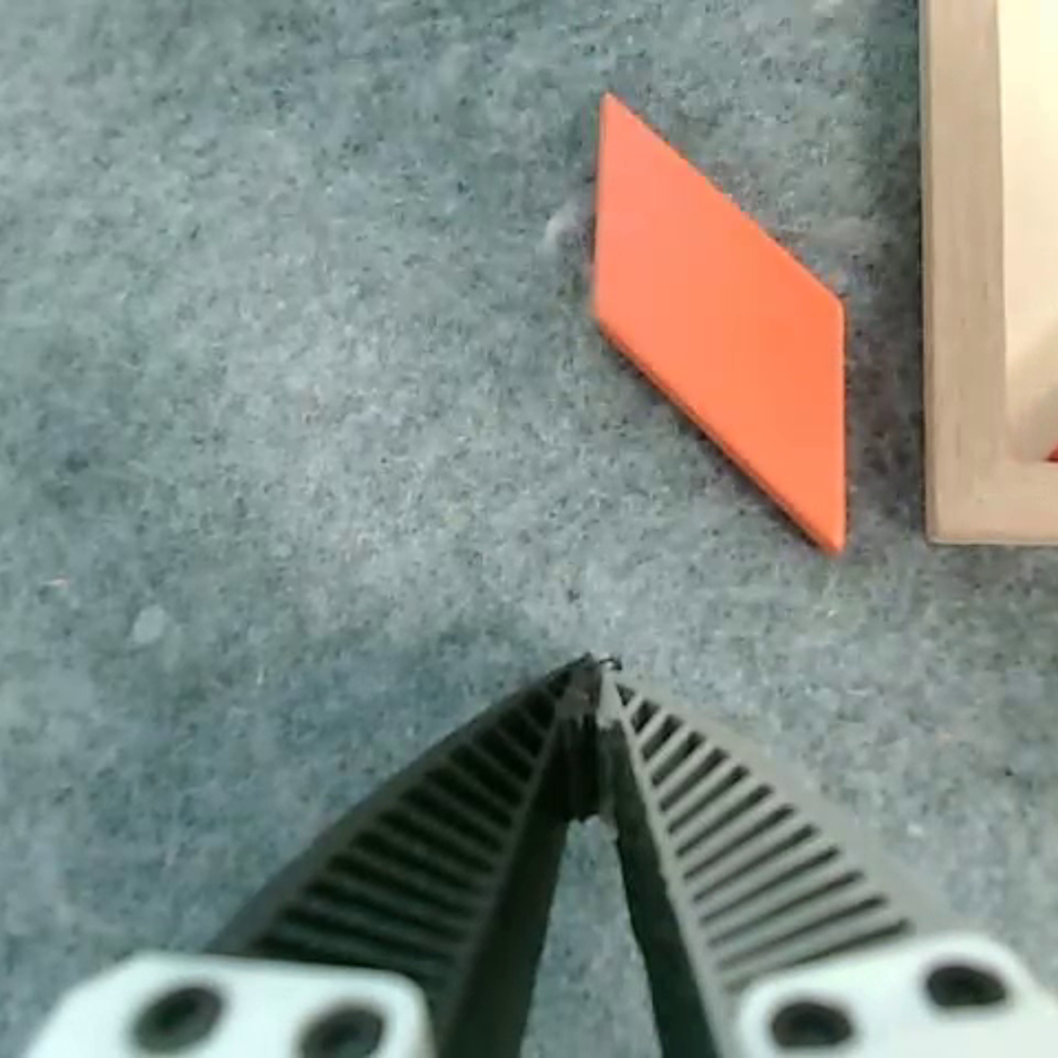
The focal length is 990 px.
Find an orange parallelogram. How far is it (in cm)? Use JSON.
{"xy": [726, 375], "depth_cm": 13.5}
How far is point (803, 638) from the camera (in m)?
0.137
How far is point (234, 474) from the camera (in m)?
0.154
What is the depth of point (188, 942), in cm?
14.3
